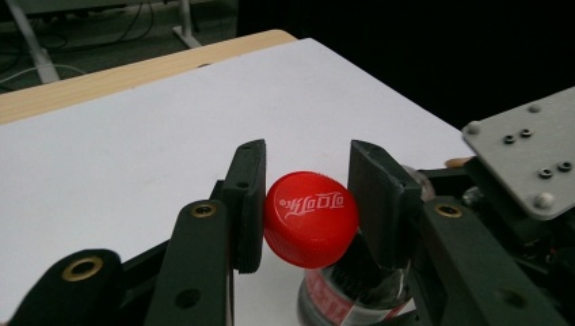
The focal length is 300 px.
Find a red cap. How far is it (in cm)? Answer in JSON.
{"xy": [309, 220], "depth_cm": 9.3}
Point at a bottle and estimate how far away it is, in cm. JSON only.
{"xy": [354, 294], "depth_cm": 15.2}
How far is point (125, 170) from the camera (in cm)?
34.8
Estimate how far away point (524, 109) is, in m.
0.136
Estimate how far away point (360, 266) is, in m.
0.156
